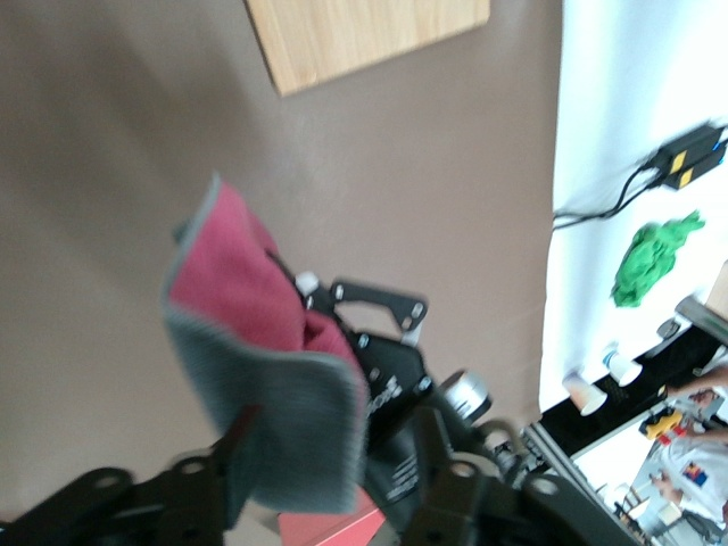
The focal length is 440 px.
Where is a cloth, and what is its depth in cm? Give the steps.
Pixel: (648, 261)
Edge pixels: (615, 303), (676, 220)
Span in the image = sqrt((676 - 615)^2 + (303 - 220)^2) = 103 px
Physical span: about 20.8 cm
Depth = focal length * physical span / span in the image = 440 * 20.8 / 103 = 88.9 cm
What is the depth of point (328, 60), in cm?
42.1
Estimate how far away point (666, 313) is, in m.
1.17
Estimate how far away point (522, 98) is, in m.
0.56
